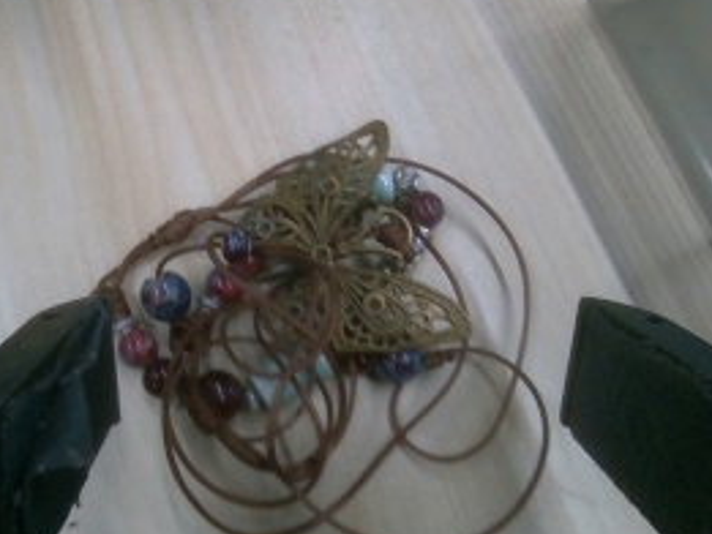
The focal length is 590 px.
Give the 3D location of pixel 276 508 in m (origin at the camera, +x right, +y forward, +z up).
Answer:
(-0.015, 0.111, -0.046)

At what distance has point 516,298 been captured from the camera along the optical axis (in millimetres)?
127

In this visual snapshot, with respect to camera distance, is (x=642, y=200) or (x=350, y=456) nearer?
(x=350, y=456)

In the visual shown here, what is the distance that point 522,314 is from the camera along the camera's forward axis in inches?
4.99

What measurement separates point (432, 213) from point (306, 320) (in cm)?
3.6

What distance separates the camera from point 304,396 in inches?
4.47

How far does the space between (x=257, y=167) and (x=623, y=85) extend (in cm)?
8.5

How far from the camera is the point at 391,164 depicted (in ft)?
0.43

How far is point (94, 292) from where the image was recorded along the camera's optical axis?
0.12 meters

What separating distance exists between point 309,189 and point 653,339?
0.07m

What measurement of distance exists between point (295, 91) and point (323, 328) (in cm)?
5.7

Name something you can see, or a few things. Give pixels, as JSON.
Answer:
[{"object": "butterfly necklace", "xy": [331, 309]}]

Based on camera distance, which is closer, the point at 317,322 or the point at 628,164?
the point at 317,322

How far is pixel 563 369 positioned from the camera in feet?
0.41

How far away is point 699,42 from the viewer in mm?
148

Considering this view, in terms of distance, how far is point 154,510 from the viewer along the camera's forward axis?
0.11 m

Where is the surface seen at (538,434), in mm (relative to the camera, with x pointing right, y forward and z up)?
(36, 121, -33)
